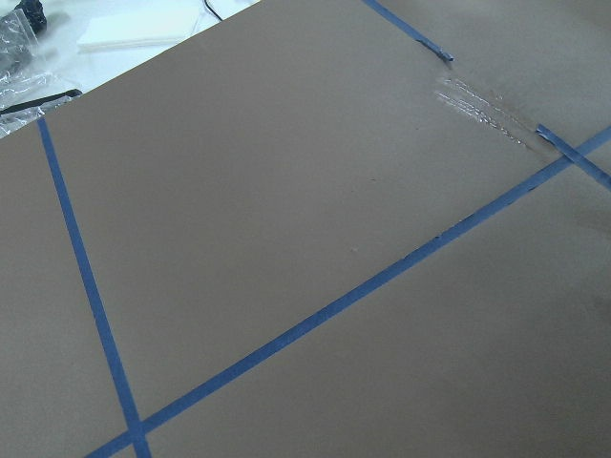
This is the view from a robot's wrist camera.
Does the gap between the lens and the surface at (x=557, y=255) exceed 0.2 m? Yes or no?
yes
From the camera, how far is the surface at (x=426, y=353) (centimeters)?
approx. 31.1 cm
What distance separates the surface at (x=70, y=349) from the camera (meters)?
approx. 0.366 m
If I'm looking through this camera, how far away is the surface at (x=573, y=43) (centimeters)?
approx. 42.8 cm
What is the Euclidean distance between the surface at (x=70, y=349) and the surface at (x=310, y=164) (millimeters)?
approx. 261 mm
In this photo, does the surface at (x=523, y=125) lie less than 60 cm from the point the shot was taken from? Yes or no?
yes
